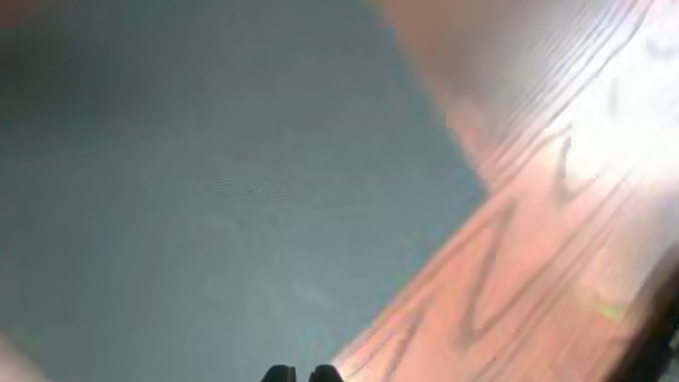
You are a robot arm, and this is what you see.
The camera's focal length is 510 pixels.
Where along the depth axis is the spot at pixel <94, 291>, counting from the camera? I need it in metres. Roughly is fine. approx. 0.18 metres
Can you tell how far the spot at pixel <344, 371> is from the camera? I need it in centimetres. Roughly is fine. approx. 32 centimetres
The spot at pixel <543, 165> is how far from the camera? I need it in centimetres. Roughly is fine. approx. 41 centimetres
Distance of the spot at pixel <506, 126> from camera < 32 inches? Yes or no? yes
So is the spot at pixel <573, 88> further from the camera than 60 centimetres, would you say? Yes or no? no
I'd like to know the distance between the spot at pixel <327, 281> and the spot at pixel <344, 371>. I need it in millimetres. approx. 128 millimetres
